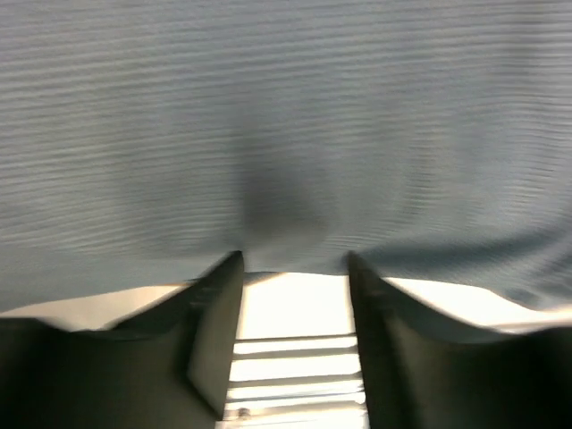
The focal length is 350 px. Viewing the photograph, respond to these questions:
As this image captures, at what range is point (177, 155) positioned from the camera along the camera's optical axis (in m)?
0.119

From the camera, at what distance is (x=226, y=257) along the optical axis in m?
0.136

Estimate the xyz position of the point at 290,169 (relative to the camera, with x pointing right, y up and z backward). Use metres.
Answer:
(0.001, 0.016, -0.123)

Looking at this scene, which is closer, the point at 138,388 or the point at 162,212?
the point at 138,388

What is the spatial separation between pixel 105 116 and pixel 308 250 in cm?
9.3

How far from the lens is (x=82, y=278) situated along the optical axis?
13.9cm

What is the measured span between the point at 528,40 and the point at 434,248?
0.284 ft

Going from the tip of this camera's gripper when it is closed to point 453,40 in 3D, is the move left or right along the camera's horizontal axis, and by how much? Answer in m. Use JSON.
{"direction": "right", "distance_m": 0.056}

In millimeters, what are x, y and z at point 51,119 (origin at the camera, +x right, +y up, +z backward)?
(-77, 31, -110)

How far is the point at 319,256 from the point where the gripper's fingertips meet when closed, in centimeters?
1.4

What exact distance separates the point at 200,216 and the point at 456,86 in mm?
104

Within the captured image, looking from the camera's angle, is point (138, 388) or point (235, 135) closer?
point (138, 388)

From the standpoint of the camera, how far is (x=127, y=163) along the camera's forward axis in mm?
119

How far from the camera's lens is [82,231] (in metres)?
0.129

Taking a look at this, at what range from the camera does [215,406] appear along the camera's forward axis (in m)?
0.099

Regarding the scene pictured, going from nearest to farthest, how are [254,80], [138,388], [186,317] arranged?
[138,388], [186,317], [254,80]

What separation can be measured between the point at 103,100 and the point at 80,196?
3.6 centimetres

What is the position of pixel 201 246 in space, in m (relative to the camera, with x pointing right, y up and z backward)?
(-0.035, -0.012, -0.139)

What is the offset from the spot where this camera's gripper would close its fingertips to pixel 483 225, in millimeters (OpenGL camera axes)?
(86, 15, -1)

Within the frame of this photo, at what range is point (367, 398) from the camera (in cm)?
10.5

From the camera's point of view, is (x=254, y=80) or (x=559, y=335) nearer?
(x=559, y=335)

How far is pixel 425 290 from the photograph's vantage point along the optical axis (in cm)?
16.5

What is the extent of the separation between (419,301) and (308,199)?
58mm

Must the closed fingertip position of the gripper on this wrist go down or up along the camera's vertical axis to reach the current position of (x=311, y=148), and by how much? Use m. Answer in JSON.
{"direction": "up", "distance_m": 0.042}

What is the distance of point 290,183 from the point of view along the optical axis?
0.126m

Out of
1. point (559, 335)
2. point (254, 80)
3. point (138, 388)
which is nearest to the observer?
point (559, 335)
